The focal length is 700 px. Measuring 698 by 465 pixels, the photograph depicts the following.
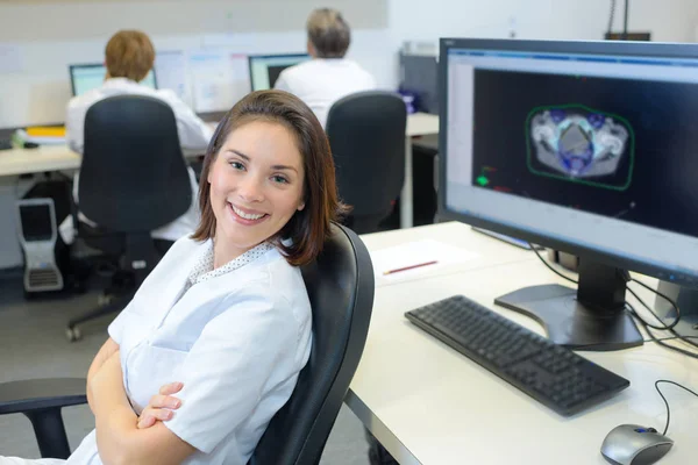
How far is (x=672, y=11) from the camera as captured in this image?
4.63 m

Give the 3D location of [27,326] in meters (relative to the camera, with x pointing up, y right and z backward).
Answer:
(-0.39, -1.34, -2.92)

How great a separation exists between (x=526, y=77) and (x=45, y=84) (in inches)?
113

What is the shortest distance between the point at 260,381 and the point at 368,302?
0.57 ft

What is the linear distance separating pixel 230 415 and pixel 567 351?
51 centimetres

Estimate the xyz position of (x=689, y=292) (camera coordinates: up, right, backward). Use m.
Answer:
(-0.10, 0.58, -1.18)

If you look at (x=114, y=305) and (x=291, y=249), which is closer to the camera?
(x=291, y=249)

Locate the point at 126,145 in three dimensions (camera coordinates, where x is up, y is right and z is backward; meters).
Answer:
(0.30, -0.77, -2.42)

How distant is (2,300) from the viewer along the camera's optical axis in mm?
3205

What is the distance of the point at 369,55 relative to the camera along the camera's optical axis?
154 inches

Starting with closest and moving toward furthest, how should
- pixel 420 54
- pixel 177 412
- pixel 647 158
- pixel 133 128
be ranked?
1. pixel 177 412
2. pixel 647 158
3. pixel 133 128
4. pixel 420 54

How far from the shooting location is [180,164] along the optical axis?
8.46 feet

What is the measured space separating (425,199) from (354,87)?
0.91 meters

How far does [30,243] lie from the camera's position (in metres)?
3.12

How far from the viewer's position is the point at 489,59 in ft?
4.09

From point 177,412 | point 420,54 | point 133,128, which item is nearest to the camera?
point 177,412

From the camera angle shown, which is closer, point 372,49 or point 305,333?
point 305,333

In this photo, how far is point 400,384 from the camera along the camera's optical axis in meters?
1.03

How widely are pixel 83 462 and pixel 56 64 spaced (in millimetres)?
2778

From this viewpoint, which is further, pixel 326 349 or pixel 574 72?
pixel 574 72

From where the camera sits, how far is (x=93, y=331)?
9.36ft

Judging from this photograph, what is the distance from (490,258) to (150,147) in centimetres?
141

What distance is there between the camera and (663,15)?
4609 mm
